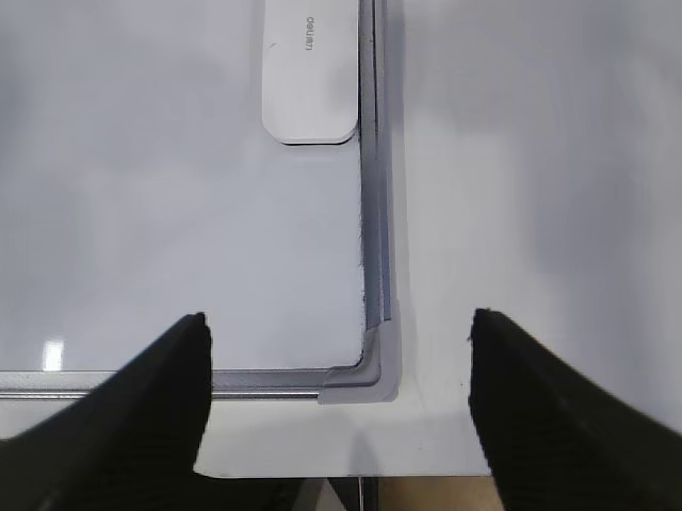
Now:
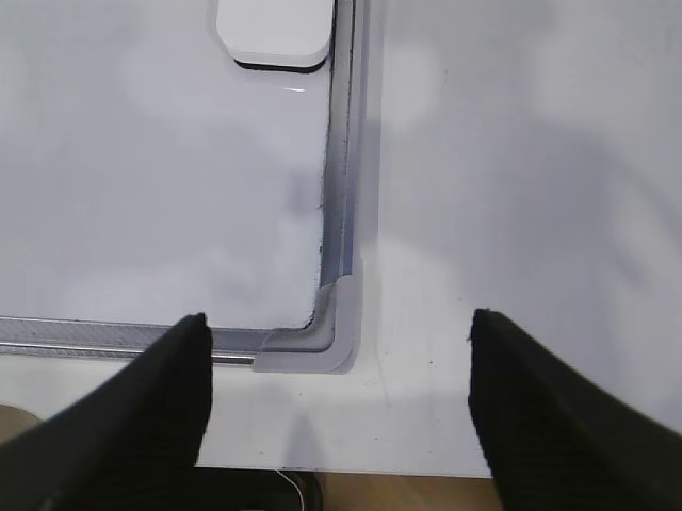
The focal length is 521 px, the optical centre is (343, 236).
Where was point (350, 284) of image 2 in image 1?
[390, 328]
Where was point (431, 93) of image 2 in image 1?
[446, 152]
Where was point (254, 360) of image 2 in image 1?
[318, 395]
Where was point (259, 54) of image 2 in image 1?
[300, 139]
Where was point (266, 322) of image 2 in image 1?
[325, 361]
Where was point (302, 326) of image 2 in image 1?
[353, 364]
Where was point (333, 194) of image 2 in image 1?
[370, 250]
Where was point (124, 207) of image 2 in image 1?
[203, 274]
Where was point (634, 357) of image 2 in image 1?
[632, 371]
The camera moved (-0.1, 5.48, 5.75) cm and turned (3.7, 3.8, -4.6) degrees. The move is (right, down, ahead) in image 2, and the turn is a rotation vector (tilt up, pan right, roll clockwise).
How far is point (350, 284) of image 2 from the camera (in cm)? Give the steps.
In image 1: (390, 328)
Lens distortion: small
Corrected for the turn = (390, 328) rotated by (-3.7, -3.8, 4.6) degrees = (347, 365)
Shift in y = 365 - 284 = 81 px
Pixels from centre = 365 - 236 = 129 px
Depth = (focal length * move down - pixels from centre * move ahead) / shift = (521 * 5.48 - 129 * 5.75) / 81 = (2855.08 - 741.75) / 81 = 2113.33 / 81 = 26.1 cm
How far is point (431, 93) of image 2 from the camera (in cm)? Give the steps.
In image 1: (446, 152)
Lens distortion: small
Corrected for the turn = (446, 152) rotated by (-3.7, -3.8, 4.6) degrees = (415, 194)
Shift in y = 194 - 93 = 101 px
Pixels from centre = 194 - 236 = -42 px
Depth = (focal length * move down - pixels from centre * move ahead) / shift = (521 * 5.48 - (-42) * 5.75) / 101 = (2855.08 - (-241.5)) / 101 = 3096.58 / 101 = 30.7 cm
